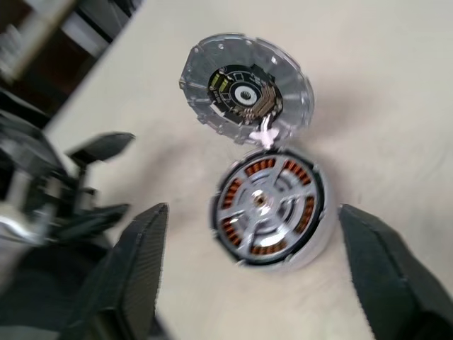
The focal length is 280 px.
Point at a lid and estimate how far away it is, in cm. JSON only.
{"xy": [244, 88], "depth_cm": 18.7}
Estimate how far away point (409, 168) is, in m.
0.172
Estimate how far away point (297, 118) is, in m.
0.188
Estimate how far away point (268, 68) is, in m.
0.168
